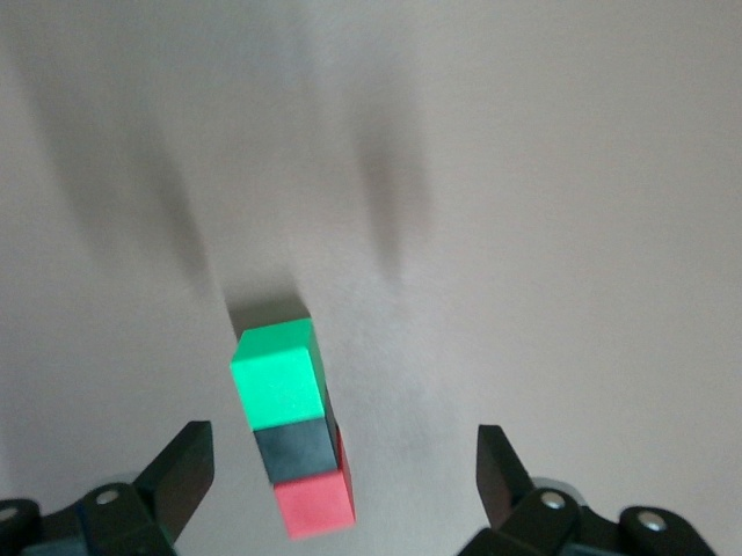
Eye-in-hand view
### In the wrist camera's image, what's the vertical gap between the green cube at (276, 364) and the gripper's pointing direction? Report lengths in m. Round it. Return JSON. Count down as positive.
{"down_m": -0.03}

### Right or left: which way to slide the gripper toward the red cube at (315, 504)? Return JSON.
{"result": "left"}

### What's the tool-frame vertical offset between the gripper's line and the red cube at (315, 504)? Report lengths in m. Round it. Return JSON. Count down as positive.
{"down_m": 0.04}

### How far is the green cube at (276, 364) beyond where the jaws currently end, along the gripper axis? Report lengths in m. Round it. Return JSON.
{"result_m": 0.02}

